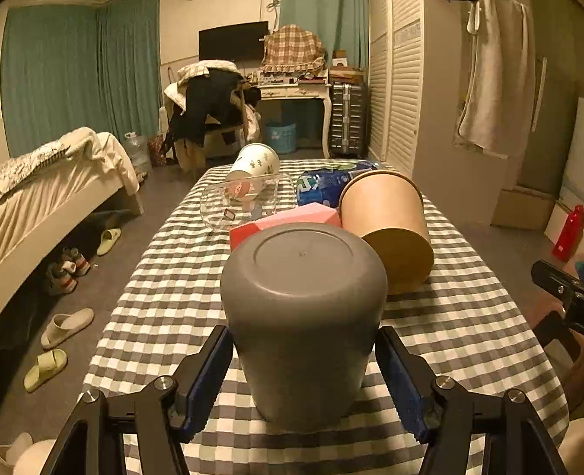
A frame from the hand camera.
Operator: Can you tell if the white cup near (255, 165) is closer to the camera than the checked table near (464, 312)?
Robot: Nope
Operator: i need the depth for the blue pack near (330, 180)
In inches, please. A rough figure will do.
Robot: 11 in
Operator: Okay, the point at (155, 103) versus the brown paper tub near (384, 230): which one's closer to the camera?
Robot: The brown paper tub near (384, 230)
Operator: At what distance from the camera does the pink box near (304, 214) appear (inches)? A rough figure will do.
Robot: 9 in
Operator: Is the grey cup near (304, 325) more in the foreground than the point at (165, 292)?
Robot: Yep
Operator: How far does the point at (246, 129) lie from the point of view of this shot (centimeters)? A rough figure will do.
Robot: 184 cm
